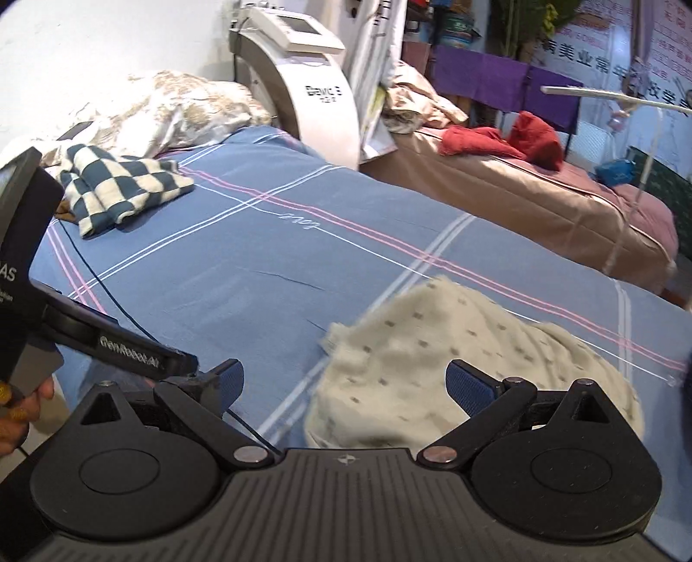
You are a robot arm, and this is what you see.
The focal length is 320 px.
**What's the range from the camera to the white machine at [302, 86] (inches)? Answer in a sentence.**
From where the picture was taken, the white machine at [302, 86] is about 35.8 inches away.

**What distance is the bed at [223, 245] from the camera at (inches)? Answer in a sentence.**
Relative to the camera, the bed at [223, 245] sits at a depth of 16.9 inches.

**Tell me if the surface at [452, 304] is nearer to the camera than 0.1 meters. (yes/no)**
no

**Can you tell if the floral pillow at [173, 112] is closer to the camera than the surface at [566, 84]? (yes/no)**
yes

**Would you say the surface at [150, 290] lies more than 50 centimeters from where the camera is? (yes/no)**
no

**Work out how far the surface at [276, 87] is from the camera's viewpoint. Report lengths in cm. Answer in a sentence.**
The estimated depth of the surface at [276, 87] from the camera is 88.0 centimeters.

